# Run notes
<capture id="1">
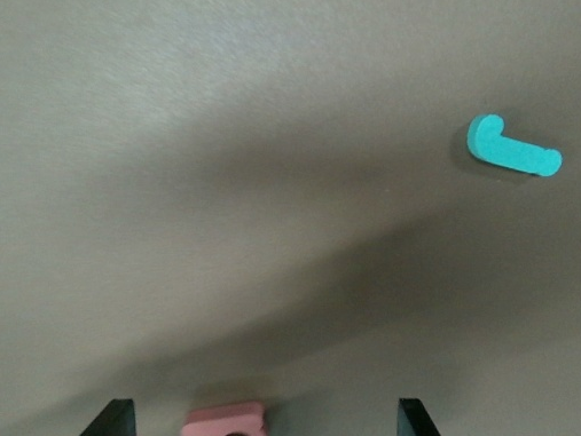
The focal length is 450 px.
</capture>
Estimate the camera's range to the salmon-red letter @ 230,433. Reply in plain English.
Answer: Roughly 0.176 metres.
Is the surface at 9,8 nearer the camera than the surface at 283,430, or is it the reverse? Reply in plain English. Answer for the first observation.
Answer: I'd say the surface at 9,8.
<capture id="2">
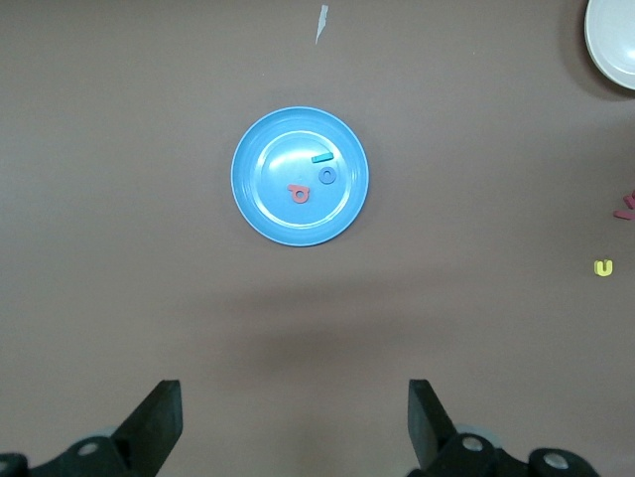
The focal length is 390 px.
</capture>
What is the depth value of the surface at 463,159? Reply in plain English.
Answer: Approximately 0.572 metres.
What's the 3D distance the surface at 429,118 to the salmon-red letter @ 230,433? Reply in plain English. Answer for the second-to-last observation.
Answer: That's roughly 0.143 metres.
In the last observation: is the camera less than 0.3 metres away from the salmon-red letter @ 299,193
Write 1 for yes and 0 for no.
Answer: 0
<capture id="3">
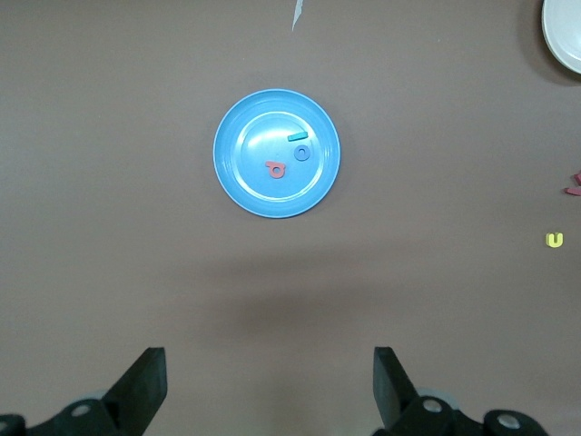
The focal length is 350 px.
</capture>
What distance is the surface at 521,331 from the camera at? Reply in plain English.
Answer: It's roughly 0.612 metres from the lens.
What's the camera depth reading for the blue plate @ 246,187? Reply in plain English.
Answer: Maybe 0.569 metres.
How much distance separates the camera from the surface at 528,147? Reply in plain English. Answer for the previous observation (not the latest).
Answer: Approximately 0.570 metres.
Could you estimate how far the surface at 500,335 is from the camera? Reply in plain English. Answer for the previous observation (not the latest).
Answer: 0.604 metres or so.
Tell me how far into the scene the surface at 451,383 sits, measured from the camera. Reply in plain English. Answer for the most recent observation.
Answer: Depth: 0.625 metres.
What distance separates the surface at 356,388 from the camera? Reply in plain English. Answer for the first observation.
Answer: 0.175 metres or so.
